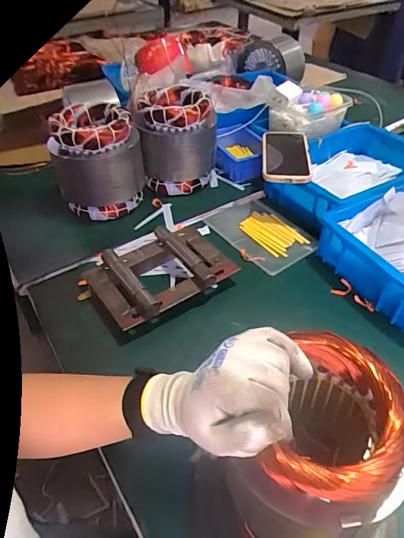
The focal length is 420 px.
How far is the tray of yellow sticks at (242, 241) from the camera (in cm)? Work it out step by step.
Endpoints: (221, 208), (297, 262)
Physical span ~ 16.3 cm
Apparent span = sqrt((297 - 221)**2 + (262 - 208)**2) = 93 px
Depth = focal length * physical span / apparent span = 420 * 16.3 / 93 = 73.6 cm
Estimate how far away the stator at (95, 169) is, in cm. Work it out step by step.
Endpoints: (98, 102), (98, 221)
Physical span ~ 21.0 cm
Apparent span = 221 - 102 = 119 px
Depth = focal length * physical span / apparent span = 420 * 21.0 / 119 = 74.1 cm
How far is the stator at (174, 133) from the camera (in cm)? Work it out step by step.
Endpoints: (174, 84), (174, 196)
Physical span ~ 21.0 cm
Apparent span = 196 - 84 = 112 px
Depth = focal length * physical span / apparent span = 420 * 21.0 / 112 = 78.8 cm
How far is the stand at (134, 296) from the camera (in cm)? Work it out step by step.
Endpoints: (97, 303), (211, 243)
Physical span ~ 19.6 cm
Apparent span = sqrt((211 - 97)**2 + (303 - 243)**2) = 129 px
Depth = focal length * physical span / apparent span = 420 * 19.6 / 129 = 63.8 cm
